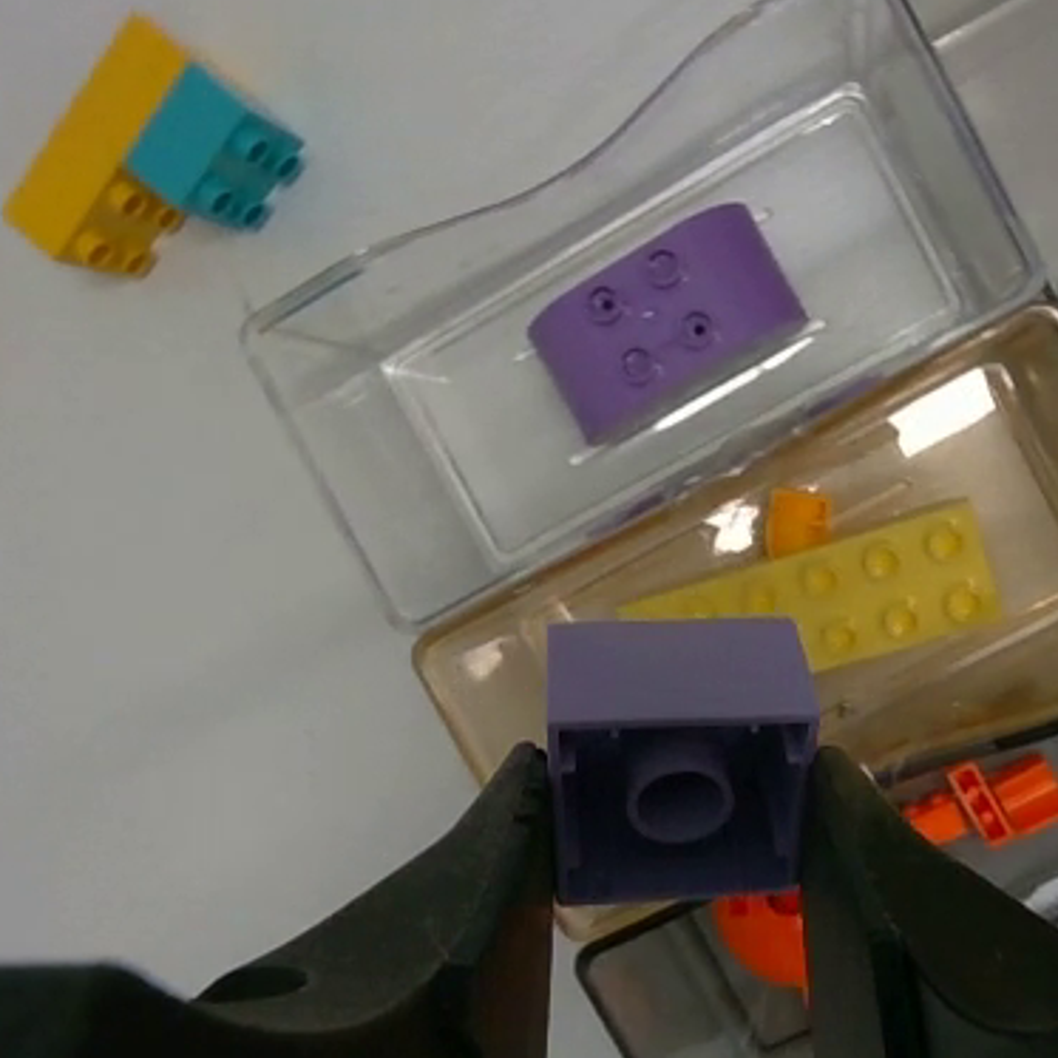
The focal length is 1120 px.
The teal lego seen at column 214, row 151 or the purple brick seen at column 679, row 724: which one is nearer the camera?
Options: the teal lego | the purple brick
the purple brick
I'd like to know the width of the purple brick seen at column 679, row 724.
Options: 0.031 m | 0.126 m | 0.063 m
0.031 m
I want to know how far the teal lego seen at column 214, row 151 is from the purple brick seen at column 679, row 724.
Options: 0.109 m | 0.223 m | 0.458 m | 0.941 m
0.223 m
